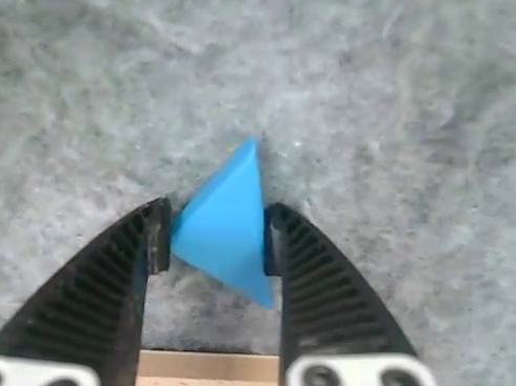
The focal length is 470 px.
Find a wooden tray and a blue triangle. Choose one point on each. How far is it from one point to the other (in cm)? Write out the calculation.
Wooden tray: pixel (197, 366), depth ≈ 14.3 cm
Blue triangle: pixel (224, 221), depth ≈ 11.6 cm
Offset across the image ≈ 4.9 cm
Depth offset = 14.3 - 11.6 = 2.7 cm
Total distance = √(offset across the image² + depth offset²) = √(4.9² + 2.7²) = 5.6 cm
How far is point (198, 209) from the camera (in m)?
0.116
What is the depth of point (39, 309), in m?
0.088
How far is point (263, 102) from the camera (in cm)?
10.7
